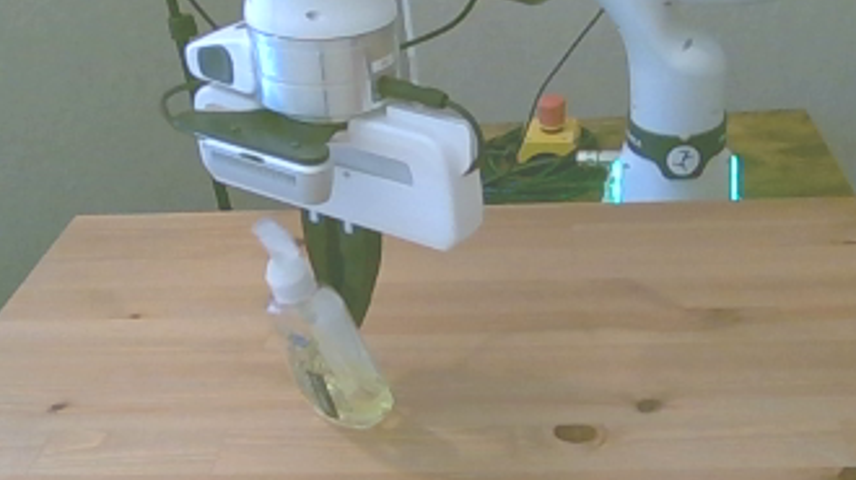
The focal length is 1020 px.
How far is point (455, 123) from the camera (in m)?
0.576
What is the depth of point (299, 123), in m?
0.598
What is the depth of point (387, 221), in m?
0.618
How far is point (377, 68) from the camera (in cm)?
58.2
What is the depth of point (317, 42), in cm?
55.5
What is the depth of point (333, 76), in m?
0.567
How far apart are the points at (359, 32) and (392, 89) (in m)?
0.037
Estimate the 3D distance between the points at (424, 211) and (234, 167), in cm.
14.8
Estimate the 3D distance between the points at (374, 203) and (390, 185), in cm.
2.0
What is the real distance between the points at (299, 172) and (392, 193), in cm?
7.1
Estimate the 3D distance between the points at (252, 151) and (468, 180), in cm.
15.0
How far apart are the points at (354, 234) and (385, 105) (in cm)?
9.5
